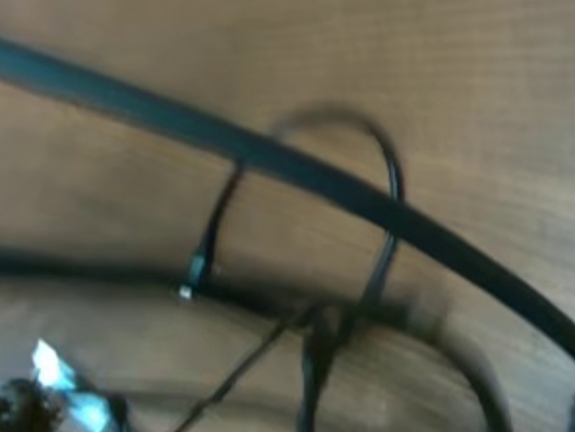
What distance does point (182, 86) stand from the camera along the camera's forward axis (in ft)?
1.360

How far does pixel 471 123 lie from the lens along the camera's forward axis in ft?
0.913

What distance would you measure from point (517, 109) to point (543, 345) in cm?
9.9

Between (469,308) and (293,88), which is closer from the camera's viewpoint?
(469,308)

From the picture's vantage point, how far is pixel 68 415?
416mm

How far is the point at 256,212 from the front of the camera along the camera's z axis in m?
0.350

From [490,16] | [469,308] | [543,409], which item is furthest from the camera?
[490,16]

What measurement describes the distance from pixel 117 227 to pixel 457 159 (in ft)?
0.799

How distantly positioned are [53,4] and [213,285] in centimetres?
34.6

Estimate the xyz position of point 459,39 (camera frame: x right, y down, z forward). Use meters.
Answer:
(0.082, -0.084, 0.291)

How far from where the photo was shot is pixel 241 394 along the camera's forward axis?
330mm

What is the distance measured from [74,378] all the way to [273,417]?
0.556 feet

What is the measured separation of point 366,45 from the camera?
326 millimetres

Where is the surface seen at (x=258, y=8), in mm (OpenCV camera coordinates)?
(-18, -129, 386)

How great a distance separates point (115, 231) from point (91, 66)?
0.147 metres

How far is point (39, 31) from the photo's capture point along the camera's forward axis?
0.563m

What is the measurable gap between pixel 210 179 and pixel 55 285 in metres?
0.161

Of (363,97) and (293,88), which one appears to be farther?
(293,88)

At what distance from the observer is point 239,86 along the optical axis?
14.97 inches

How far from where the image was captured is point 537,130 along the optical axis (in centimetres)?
25.9

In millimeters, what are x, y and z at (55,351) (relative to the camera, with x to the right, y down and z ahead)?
(-158, 92, 441)

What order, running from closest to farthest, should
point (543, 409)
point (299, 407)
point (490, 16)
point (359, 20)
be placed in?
point (543, 409), point (490, 16), point (299, 407), point (359, 20)

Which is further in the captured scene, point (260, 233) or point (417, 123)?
point (260, 233)
